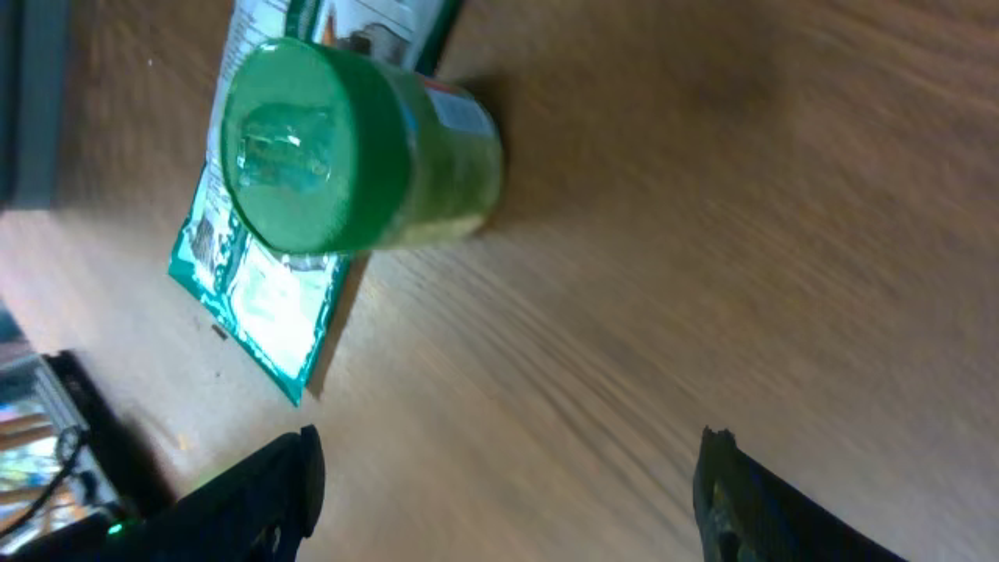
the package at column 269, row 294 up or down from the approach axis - Down.
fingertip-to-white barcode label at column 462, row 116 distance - 12.9 centimeters.
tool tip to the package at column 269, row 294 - 22.4 centimeters.
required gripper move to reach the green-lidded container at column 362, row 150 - 3.7 centimeters to the left / 4.5 centimeters up / 7.1 centimeters forward.
